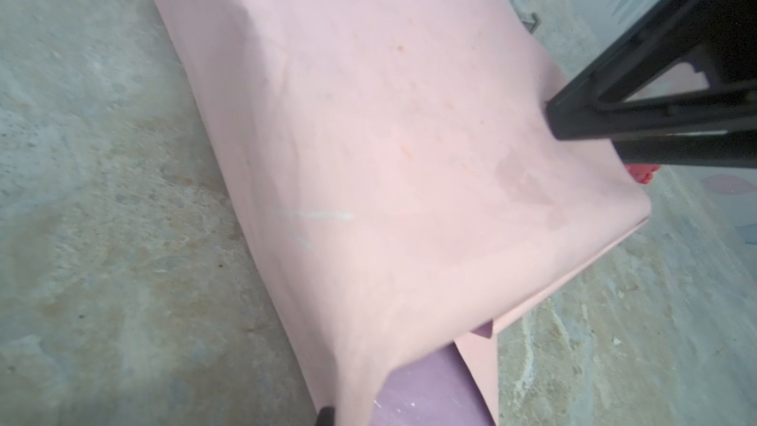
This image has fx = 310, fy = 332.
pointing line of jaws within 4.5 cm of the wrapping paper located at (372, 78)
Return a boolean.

false

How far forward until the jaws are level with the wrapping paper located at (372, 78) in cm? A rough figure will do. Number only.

2

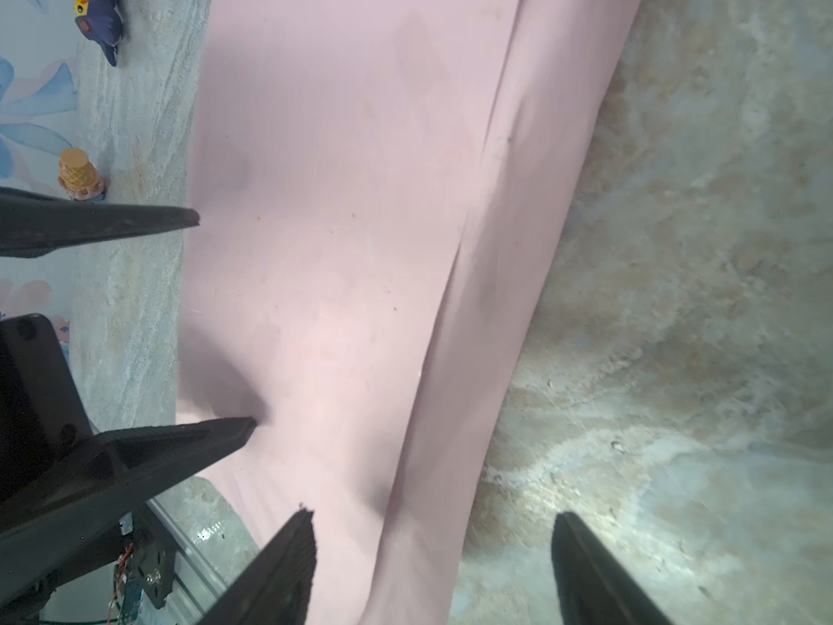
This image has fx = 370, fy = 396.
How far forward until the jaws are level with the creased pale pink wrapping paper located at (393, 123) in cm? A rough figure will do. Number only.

5

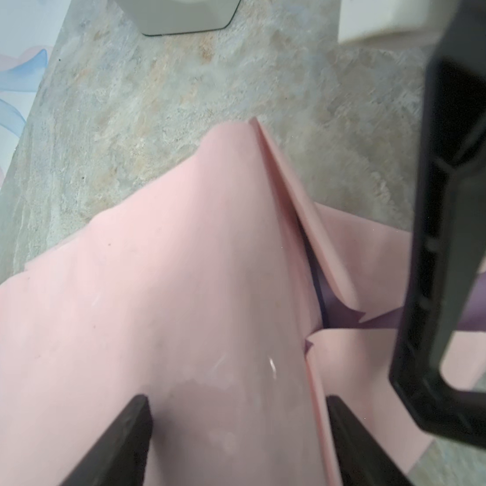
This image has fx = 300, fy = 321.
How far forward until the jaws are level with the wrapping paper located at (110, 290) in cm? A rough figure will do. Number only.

4

